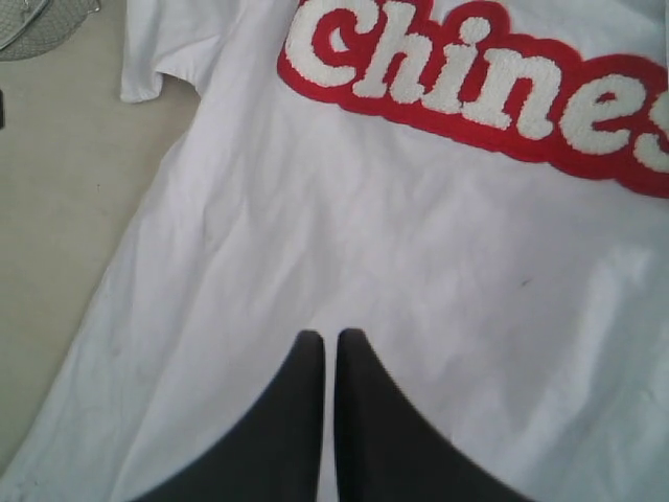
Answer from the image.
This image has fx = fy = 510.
greater camera distance (point (560, 383), point (328, 33))	point (328, 33)
spatial distance point (368, 99) to point (566, 209)	135 mm
camera range to point (368, 99)	327 mm
distance between point (328, 33) and point (664, 395)	278 mm
estimated depth of point (664, 395)	220 mm
